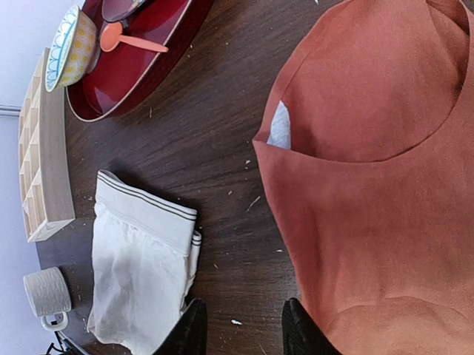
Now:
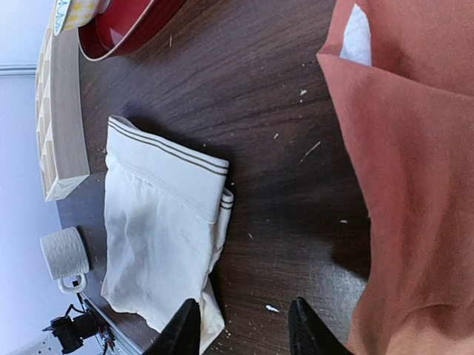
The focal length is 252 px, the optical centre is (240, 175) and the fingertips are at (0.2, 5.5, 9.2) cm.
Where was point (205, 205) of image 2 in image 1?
[180, 243]
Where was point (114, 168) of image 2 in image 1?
[103, 215]
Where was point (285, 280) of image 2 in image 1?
[243, 298]
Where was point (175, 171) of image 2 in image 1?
[156, 218]
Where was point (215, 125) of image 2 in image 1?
[186, 184]
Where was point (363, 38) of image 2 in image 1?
[283, 127]
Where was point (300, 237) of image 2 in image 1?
[251, 264]
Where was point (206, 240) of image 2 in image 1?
[182, 269]
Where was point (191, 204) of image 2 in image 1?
[169, 243]
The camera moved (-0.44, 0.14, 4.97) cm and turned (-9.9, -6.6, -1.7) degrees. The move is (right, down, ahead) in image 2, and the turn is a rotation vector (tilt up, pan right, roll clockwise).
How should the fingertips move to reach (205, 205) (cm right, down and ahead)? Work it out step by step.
Same point in image 1: (180, 243)
Lens distortion: small
Without the rotation = (180, 243) rotated by (9.9, 6.6, 1.7) degrees = (210, 196)
Parallax in y = 196 - 205 = -9 px, too small to triangulate
Depth by eye ~ 13.9 cm
Right of the camera = (x - centre x) * depth / focal length = (205 - 240) * 13.9 / 252 = -1.9 cm
Down from the camera = (y - centre y) * depth / focal length = (205 - 175) * 13.9 / 252 = 1.7 cm
From the fingertips = (right, down, depth) - fingertips = (-1.9, 1.7, 13.9) - (0.2, 5.5, 9.2) = (-2.1, -3.8, 4.7) cm
Would the fingertips close on that exact spot? no
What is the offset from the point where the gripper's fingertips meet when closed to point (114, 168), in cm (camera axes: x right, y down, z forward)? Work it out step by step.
Same point in image 1: (103, 215)
Lens distortion: too large to triangulate
Depth by eye ~ 20.7 cm
Right of the camera ~ -11.3 cm
Down from the camera ~ -0.6 cm
From the fingertips = (right, down, depth) - fingertips = (-11.3, -0.6, 20.7) - (0.2, 5.5, 9.2) = (-11.5, -6.1, 11.5) cm
Would the fingertips close on that exact spot? no
